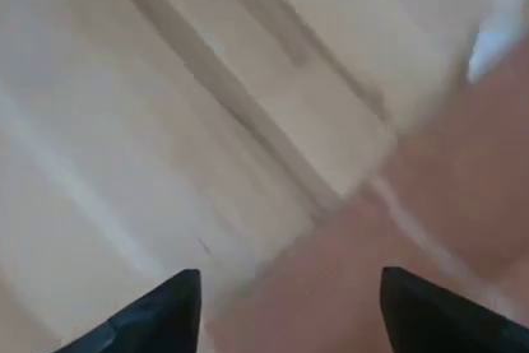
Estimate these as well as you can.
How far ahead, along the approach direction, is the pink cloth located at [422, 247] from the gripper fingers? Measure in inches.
3 in.
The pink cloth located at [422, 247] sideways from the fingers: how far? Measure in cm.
Right 6 cm.
